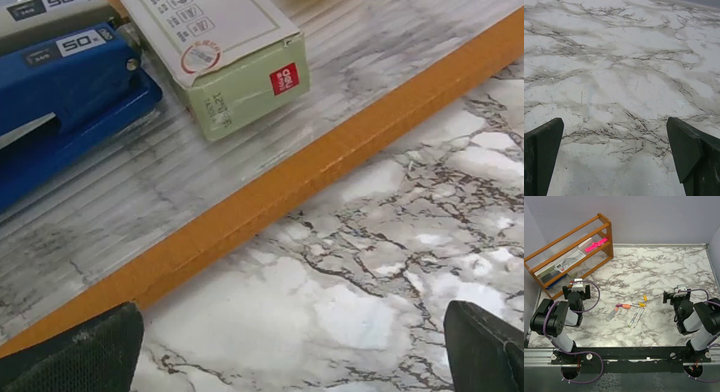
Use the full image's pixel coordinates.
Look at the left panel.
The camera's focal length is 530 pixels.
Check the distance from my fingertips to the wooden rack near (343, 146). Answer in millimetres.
Approx. 98 mm
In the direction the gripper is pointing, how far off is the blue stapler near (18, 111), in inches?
Approx. 4.2 in
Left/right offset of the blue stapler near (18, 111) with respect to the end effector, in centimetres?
Left 11.9 cm
